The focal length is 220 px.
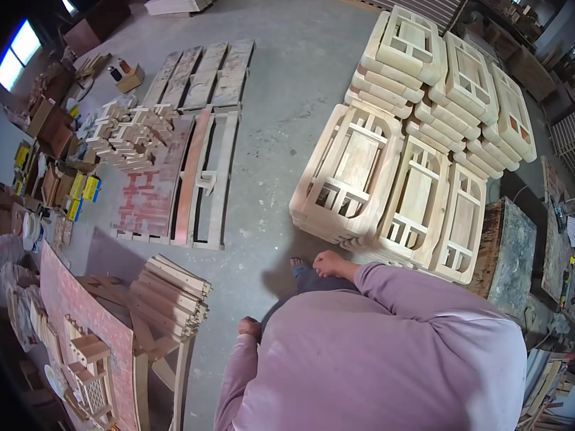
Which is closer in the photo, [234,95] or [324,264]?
[324,264]

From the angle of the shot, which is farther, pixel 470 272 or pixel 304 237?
pixel 304 237

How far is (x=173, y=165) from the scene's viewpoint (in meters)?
1.316

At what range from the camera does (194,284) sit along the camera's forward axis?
1.236m

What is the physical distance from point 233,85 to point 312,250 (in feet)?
4.310

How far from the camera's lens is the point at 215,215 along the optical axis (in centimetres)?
127.3

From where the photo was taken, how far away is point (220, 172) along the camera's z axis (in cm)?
132.9

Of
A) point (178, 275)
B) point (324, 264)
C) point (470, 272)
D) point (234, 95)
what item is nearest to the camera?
point (324, 264)

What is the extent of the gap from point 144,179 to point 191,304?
90.4 cm

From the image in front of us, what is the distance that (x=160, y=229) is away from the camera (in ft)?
4.072

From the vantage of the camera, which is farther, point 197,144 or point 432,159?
point 197,144

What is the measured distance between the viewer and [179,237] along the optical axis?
1.252 m

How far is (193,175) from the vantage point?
132.1 cm

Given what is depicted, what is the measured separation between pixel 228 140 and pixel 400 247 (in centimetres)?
119.9

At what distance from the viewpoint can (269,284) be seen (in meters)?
1.277

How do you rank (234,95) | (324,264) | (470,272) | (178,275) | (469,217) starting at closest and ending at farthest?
1. (324,264)
2. (470,272)
3. (469,217)
4. (178,275)
5. (234,95)

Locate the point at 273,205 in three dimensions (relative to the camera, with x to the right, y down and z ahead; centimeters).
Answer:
(-8.7, -6.4, 139.9)

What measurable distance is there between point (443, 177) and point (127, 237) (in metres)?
1.916

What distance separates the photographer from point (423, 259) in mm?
730

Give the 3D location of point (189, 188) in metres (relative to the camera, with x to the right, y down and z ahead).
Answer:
(-0.625, -0.169, 1.303)

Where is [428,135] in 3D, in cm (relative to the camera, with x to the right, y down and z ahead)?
(60.4, -34.9, 77.0)

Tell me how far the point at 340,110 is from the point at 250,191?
0.770 metres

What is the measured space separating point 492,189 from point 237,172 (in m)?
2.221
